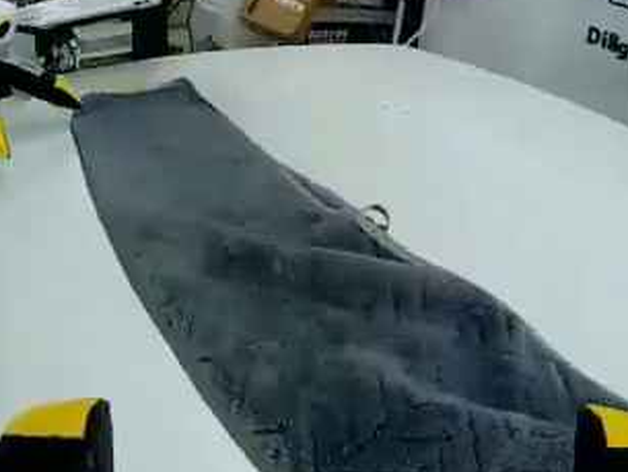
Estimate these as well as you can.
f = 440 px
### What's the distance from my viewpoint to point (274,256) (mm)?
roughly 259 millimeters

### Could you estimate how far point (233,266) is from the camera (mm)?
roughly 256 millimeters

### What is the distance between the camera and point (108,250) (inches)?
roughly 11.5 inches

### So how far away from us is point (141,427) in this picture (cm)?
roughly 18.3 centimeters

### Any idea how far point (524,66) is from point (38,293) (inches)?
roughly 109.1 inches

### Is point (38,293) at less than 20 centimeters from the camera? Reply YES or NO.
NO

